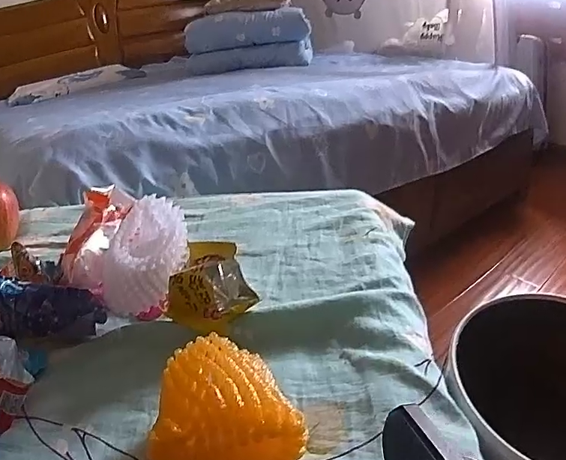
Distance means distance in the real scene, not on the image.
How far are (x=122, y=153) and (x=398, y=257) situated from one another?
45.9 centimetres

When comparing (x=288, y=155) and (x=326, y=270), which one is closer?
(x=326, y=270)

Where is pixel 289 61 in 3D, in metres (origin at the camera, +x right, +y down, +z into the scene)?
(0.051, -0.717, 1.884)

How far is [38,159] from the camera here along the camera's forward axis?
65.8 cm

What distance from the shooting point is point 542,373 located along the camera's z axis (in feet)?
1.215

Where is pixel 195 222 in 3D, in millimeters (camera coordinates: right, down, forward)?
(-94, -9, 490)

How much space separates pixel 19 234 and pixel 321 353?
1.328ft

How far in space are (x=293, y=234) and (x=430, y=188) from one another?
0.857m

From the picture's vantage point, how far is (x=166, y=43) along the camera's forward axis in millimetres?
2713

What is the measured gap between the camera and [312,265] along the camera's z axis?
39.4 centimetres

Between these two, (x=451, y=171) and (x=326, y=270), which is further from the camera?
(x=451, y=171)

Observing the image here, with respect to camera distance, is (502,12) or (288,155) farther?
(502,12)

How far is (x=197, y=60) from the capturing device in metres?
1.909

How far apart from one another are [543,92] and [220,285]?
7.747 feet

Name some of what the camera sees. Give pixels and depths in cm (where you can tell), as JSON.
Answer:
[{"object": "blue bed", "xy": [253, 126], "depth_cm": 81.3}, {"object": "round bin", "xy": [561, 395], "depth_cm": 36.1}, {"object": "orange foam net", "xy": [222, 428]}]

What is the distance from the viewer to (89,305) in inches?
11.96

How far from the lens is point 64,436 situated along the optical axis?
22.4cm

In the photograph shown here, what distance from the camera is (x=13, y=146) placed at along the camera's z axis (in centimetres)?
77.9
